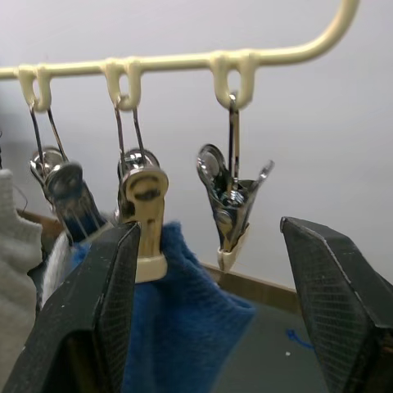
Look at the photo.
dist the point at <365, 343> to the point at <102, 345>? Report lengths in mm. Tell me briefly. They're about 51 mm apart.
What's the 3D distance the point at <357, 291> to the point at <354, 368>? Report lengths in mm. Tell me briefly. Best guess: 15 mm.
Is the point at <124, 304> nearer than 48 mm to the camera or not? Yes or no? no
